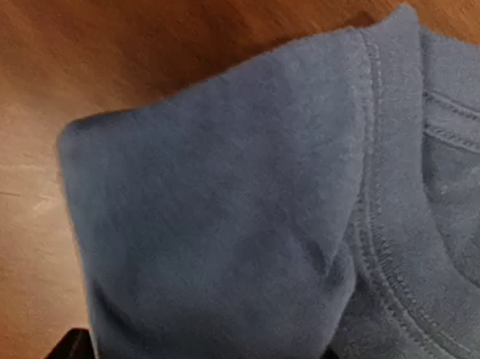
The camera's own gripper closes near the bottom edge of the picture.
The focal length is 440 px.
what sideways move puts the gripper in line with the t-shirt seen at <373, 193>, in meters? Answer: Right 0.050 meters.
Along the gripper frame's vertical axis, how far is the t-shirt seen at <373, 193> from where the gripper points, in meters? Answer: Up 0.022 meters.
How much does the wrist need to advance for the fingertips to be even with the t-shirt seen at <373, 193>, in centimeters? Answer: 3.2 centimeters.
